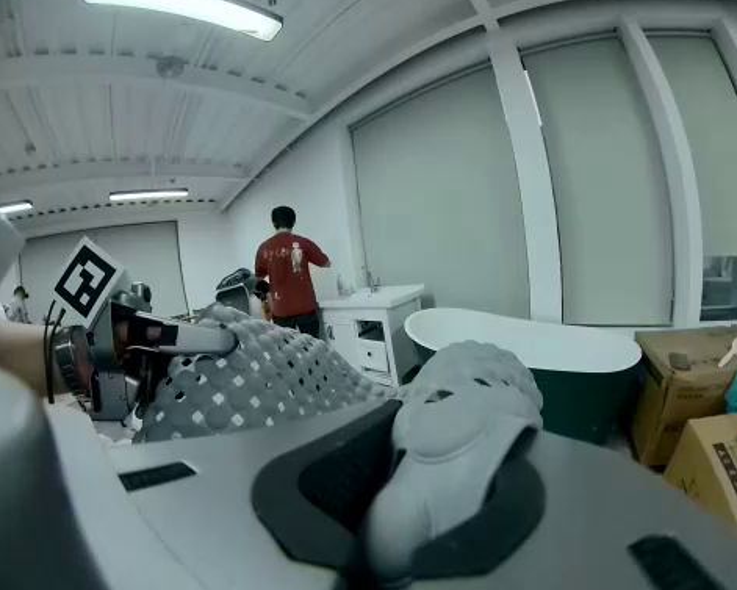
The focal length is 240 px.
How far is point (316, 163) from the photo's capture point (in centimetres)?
252.5

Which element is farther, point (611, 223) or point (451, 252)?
point (451, 252)

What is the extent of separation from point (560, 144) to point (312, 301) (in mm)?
2202

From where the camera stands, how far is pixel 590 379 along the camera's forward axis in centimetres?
67.7

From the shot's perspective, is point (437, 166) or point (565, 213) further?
point (437, 166)

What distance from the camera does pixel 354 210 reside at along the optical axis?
237.1 cm

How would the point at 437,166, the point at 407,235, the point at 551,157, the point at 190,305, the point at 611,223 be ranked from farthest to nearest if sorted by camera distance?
the point at 190,305 → the point at 407,235 → the point at 437,166 → the point at 551,157 → the point at 611,223

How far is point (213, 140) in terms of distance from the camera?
2557 millimetres

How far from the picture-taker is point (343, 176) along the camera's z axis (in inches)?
89.63

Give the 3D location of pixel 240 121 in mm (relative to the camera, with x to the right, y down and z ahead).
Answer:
(-1601, -2006, 2306)

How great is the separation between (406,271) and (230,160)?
3.338 metres

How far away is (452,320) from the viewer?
1.610 metres

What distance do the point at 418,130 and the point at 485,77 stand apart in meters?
0.720

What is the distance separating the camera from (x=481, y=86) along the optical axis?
1.315m

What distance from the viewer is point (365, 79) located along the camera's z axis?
1659mm

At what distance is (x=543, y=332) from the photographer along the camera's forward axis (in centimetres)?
121.7

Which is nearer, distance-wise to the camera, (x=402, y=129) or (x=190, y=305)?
(x=402, y=129)

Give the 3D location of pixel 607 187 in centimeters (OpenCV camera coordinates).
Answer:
(148.0, -68.4, 93.9)

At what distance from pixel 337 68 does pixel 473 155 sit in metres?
1.530

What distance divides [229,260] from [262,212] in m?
2.159

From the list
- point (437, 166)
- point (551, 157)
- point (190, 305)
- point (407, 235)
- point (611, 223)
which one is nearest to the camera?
point (611, 223)

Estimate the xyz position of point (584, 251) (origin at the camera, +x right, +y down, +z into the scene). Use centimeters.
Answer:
(139.3, -27.9, 113.6)

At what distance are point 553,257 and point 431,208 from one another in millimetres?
1042
